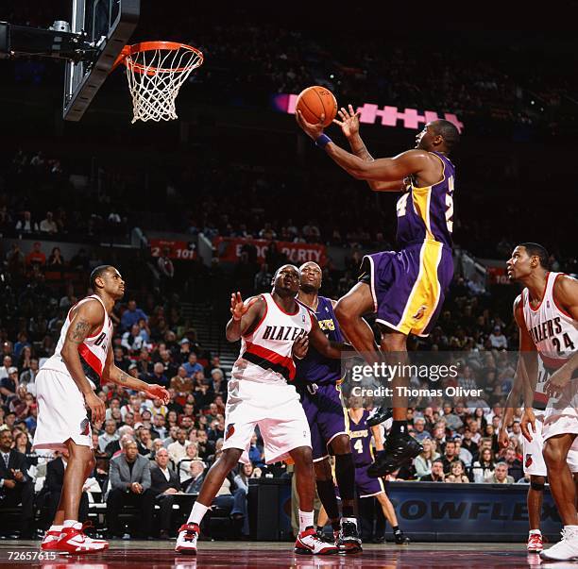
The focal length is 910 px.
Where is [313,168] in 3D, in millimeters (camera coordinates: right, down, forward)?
(713, -3437, 26859)

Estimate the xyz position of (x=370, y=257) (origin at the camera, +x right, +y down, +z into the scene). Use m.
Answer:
(0.53, -0.18, 5.91)

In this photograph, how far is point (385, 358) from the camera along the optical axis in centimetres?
594

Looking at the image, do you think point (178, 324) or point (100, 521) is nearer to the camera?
point (100, 521)

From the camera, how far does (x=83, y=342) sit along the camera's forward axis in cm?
655

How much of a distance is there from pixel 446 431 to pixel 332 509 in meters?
6.66

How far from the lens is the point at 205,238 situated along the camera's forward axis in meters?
22.2

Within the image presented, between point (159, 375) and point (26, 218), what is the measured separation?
7738mm

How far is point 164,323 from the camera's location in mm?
16500

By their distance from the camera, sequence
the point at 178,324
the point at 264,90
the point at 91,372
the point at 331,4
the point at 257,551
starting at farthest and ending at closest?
the point at 331,4 → the point at 264,90 → the point at 178,324 → the point at 91,372 → the point at 257,551

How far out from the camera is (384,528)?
10453 millimetres

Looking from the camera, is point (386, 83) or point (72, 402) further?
point (386, 83)

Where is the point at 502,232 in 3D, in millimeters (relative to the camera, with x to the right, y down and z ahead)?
(6311, -1532, 26781)

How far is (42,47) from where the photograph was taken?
285 inches

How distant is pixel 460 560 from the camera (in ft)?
20.7

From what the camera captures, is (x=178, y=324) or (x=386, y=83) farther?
(x=386, y=83)

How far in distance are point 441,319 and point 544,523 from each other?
26.4ft

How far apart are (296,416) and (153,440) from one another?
544cm

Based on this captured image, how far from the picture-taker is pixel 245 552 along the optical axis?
718cm

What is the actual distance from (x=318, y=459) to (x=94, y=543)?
1987 millimetres

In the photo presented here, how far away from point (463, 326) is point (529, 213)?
9.94m

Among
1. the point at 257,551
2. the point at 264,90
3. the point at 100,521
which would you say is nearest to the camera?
the point at 257,551

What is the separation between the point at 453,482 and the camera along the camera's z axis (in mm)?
11211
